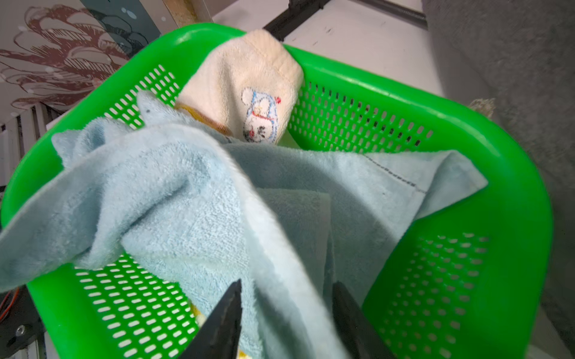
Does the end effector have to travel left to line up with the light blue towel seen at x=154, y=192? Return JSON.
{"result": true}
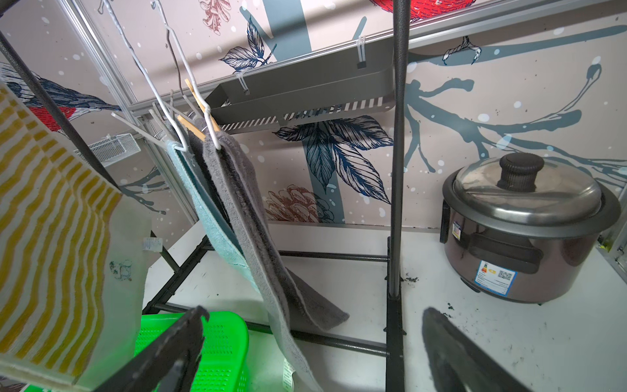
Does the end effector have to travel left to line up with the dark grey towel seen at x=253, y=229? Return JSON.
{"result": true}
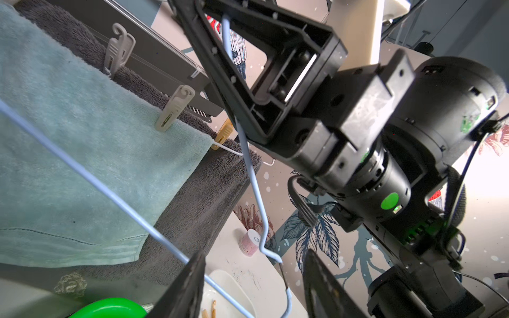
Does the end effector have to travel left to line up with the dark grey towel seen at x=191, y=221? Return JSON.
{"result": true}
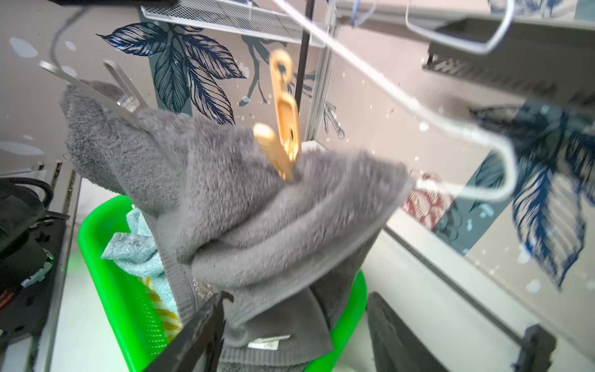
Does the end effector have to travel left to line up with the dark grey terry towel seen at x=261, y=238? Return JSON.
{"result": true}
